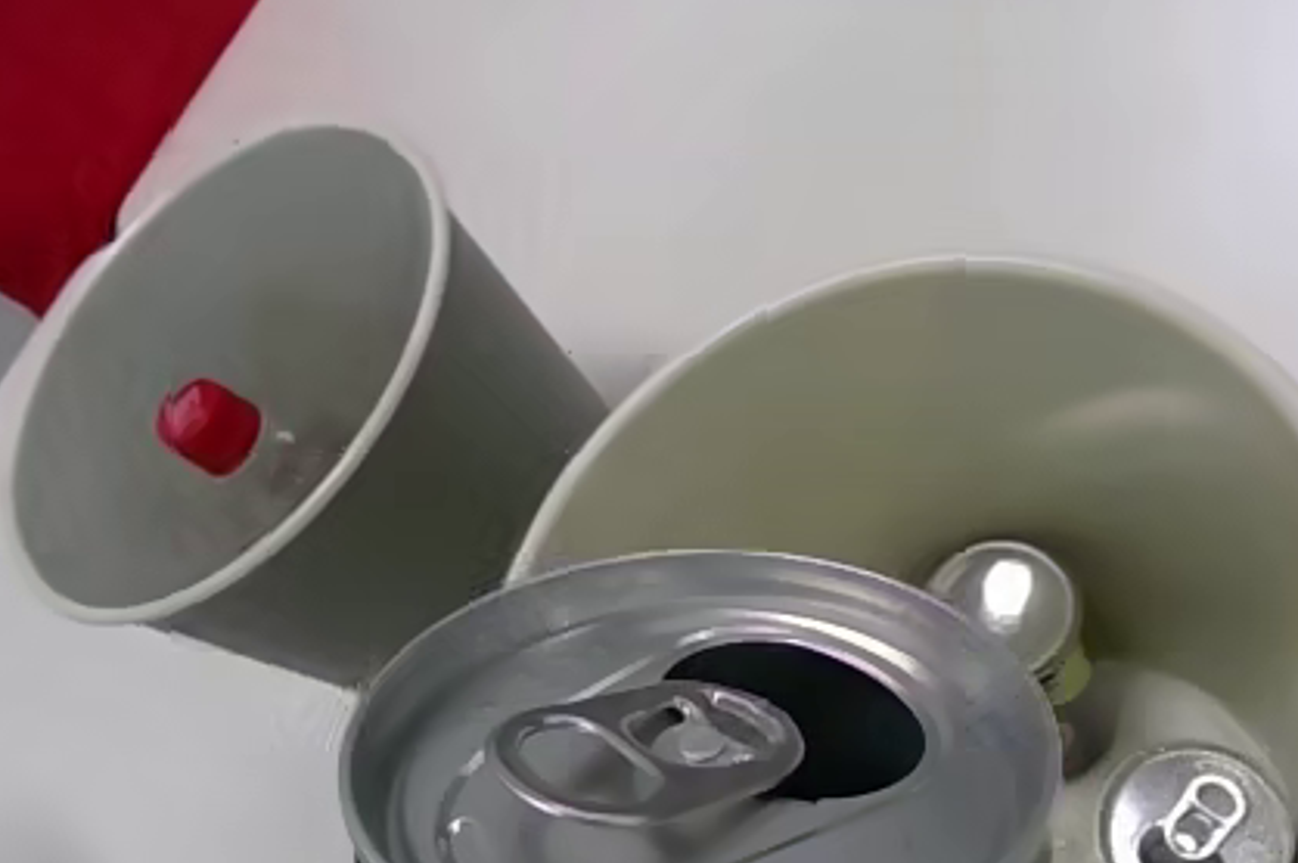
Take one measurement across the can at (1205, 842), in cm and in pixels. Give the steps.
Actual size ~ 5.2 cm
Endpoints: (1100, 842), (1293, 842)
Apparent size = 1293 - 1100 = 193 px
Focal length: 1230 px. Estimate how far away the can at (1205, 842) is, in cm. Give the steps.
Distance from the camera = focal length * actual size / apparent size = 1230 * 5.2 / 193 = 33.1 cm
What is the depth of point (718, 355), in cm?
32.7
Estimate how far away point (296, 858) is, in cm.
61.3
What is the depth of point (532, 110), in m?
0.776
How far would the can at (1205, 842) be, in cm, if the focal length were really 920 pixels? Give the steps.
Distance from the camera = focal length * actual size / apparent size = 920 * 5.2 / 193 = 24.8 cm
